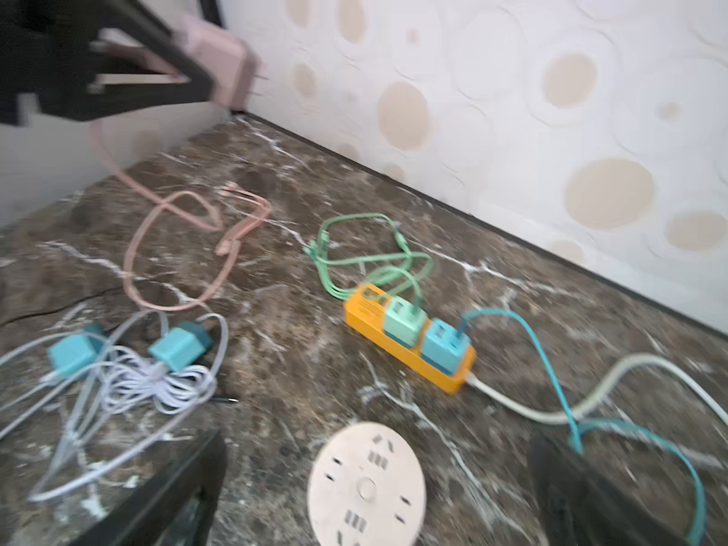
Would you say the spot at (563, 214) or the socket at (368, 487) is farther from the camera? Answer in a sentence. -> Comparing the socket at (368, 487) and the spot at (563, 214), the more distant object is the spot at (563, 214).
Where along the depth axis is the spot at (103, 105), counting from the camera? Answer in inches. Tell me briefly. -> The spot at (103, 105) sits 6.8 inches from the camera.
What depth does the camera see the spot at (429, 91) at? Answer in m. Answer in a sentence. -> The distance from the camera to the spot at (429, 91) is 0.479 meters.
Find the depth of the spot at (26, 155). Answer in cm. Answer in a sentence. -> In this image, the depth of the spot at (26, 155) is roughly 51.2 centimeters.
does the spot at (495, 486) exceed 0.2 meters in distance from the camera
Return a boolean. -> true
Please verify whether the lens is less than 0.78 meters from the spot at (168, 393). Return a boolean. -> true
